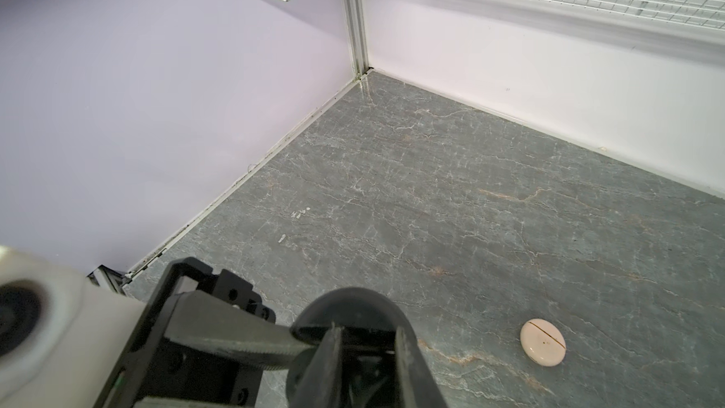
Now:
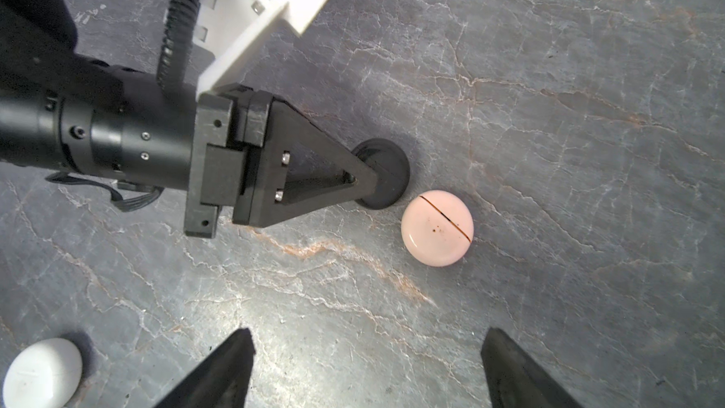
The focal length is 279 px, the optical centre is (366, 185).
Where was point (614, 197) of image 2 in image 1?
[636, 321]
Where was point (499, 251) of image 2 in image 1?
[581, 356]
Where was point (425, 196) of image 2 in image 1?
[531, 322]
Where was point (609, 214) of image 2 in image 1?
[637, 332]
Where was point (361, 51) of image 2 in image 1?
[468, 236]
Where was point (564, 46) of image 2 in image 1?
[580, 234]
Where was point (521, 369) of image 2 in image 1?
on the gripper
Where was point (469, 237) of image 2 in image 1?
[564, 346]
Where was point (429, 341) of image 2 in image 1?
out of view
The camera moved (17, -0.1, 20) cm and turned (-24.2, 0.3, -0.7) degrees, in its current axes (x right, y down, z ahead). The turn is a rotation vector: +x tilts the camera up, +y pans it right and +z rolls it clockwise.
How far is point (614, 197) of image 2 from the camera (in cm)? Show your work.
Same point in image 1: (636, 321)
Lens distortion: small, but non-square pixels can throw off triangulation
Depth by eye ~ 20.2 cm
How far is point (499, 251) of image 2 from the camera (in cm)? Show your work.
Same point in image 1: (581, 356)
Lens distortion: small, but non-square pixels can throw off triangulation
Depth by eye ~ 20.2 cm
